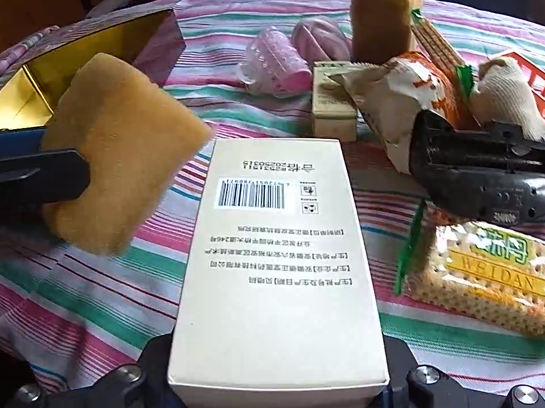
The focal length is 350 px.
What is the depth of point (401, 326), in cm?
15.8
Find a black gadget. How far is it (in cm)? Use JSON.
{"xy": [488, 168], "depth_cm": 16.2}
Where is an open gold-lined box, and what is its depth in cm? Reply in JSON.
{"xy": [21, 94], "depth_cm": 39.6}
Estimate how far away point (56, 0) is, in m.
0.999
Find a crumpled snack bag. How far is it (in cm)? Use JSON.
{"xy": [397, 88], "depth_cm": 19.4}
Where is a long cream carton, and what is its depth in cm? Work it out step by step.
Pixel: (277, 259)
Endpoints: (182, 285), (373, 285)
Apparent size = 373 - 182 = 191 px
Physical size ≈ 4.9 cm
Distance = focal length · physical size / apparent size = 350 · 4.9 / 191 = 9.0 cm
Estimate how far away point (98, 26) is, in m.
0.554
